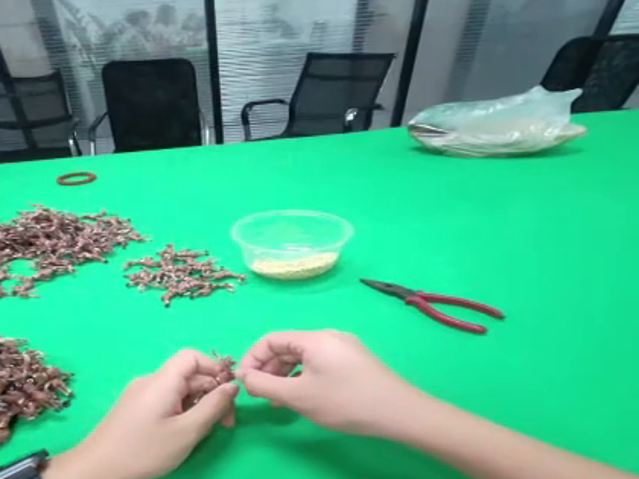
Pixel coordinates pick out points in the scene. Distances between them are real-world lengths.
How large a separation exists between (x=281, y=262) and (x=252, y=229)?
0.064 meters

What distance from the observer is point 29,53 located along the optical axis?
3236 mm

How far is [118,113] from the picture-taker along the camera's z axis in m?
2.227

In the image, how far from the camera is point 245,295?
0.523 meters

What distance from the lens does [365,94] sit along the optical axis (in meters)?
2.486

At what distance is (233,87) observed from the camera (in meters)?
4.545

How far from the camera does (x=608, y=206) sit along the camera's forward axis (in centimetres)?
80.7

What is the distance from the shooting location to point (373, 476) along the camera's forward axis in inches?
11.80

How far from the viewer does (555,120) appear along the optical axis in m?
1.069

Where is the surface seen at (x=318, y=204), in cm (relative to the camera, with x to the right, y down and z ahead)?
(-0.9, -7.2, 83.0)

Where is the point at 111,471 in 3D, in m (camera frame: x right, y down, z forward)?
(-0.123, 0.185, 0.242)

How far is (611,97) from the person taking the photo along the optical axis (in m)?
2.026

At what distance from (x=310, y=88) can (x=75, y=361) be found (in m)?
2.322

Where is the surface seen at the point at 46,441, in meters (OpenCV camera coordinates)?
(-0.207, 0.203, 0.304)

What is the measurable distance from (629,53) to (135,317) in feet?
6.711
